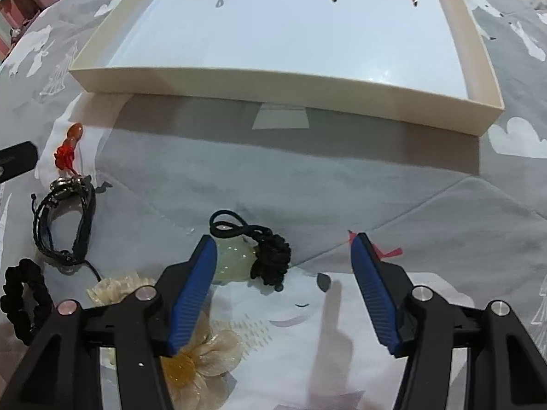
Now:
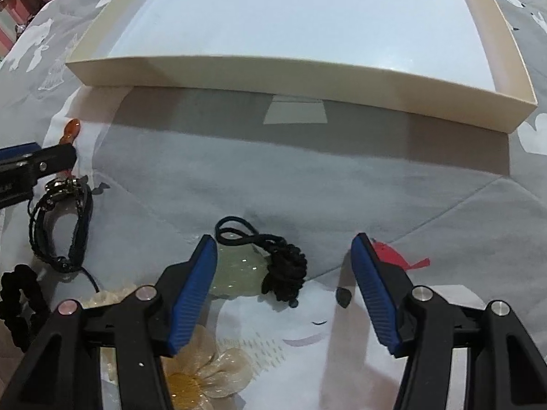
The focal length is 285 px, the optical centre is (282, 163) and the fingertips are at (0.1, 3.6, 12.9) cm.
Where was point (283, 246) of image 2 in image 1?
[270, 235]
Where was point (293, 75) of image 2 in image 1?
[279, 86]
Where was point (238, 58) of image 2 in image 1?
[230, 71]
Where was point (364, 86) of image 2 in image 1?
[342, 96]
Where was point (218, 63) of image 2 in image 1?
[213, 75]
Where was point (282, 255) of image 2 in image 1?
[268, 243]
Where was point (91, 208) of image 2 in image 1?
[94, 206]
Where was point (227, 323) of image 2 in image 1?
[220, 306]
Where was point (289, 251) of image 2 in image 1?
[275, 241]
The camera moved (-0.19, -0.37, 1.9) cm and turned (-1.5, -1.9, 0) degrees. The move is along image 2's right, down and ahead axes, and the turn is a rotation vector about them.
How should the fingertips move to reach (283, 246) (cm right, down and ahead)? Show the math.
Same point in image 1: (270, 235)
Lens distortion: small
Without the rotation = (270, 235) rotated by (1.5, 1.9, 0) degrees = (280, 227)
Disparity in y = 227 - 246 = -19 px
Pixels from centre = 227 - 163 = 64 px
Depth = (focal length × move down - pixels from centre × move ahead) / disparity = (285 × (-0.37) - 64 × 1.9) / (-19) = (-105.45 - 121.6) / (-19) = -227.05 / (-19) = 12.0 cm
Right of the camera = (x - centre x) × depth / focal length = (283 - 282) × 12.0 / 285 = 0.0 cm
Down from the camera = (y - centre y) × depth / focal length = (246 - 163) × 12.0 / 285 = 3.5 cm
From the fingertips = (right, down, depth) - fingertips = (0.0, 3.5, 12.0) - (0.1, 3.6, 12.9) = (-0.1, -0.1, -0.9) cm
Would closing now pinch that exact spot? yes
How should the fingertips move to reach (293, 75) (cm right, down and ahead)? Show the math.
Same point in image 1: (279, 86)
Lens distortion: small
Without the rotation = (279, 86) rotated by (1.5, 1.9, 0) degrees = (288, 78)
Disparity in x = 288 - 293 = -5 px, too small to triangulate
Depth ≈ 14.4 cm
Right of the camera ≈ 0.6 cm
Down from the camera ≈ -4.6 cm
From the fingertips = (right, down, depth) - fingertips = (0.6, -4.6, 14.4) - (0.1, 3.6, 12.9) = (0.5, -8.2, 1.5) cm
Would closing now pinch that exact spot? no
